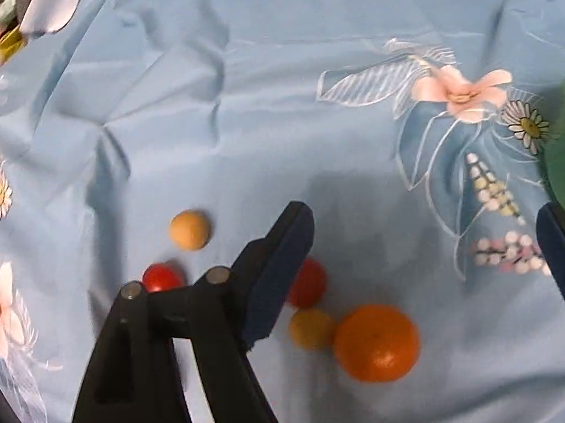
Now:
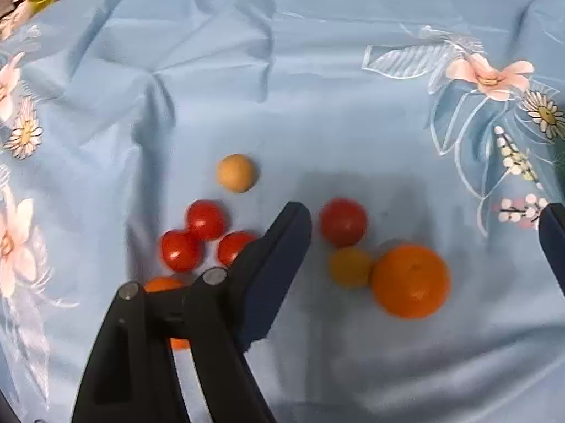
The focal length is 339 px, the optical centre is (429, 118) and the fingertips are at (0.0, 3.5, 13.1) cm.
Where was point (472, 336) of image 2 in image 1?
[451, 394]
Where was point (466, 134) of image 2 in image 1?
[435, 163]
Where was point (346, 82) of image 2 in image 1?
[300, 116]
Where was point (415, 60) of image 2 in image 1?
[375, 84]
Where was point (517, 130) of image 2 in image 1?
[495, 152]
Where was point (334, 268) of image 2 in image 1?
[296, 330]
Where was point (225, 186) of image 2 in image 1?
[179, 246]
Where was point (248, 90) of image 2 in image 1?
[199, 135]
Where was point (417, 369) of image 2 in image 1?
out of view
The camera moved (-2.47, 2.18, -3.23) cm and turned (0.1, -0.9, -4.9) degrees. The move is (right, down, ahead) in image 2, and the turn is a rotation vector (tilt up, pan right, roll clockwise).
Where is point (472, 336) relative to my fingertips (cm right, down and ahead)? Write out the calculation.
Same point in image 1: (451, 394)
Lens distortion: too large to triangulate
Depth by eye ≈ 17.7 cm
Right of the camera ≈ 2.6 cm
Down from the camera ≈ 13.5 cm
From the fingertips = (right, down, depth) − fingertips = (2.6, 13.5, 17.7) − (0.0, 3.5, 13.1) = (2.6, 10.0, 4.6) cm
Between the fingers? no
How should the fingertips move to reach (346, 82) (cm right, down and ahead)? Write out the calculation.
Same point in image 1: (300, 116)
Lens distortion: too large to triangulate
Depth by eye ≈ 28.4 cm
Right of the camera ≈ -7.2 cm
Down from the camera ≈ -3.1 cm
From the fingertips = (right, down, depth) − fingertips = (-7.2, -3.1, 28.4) − (0.0, 3.5, 13.1) = (-7.2, -6.6, 15.3) cm
Between the fingers? no
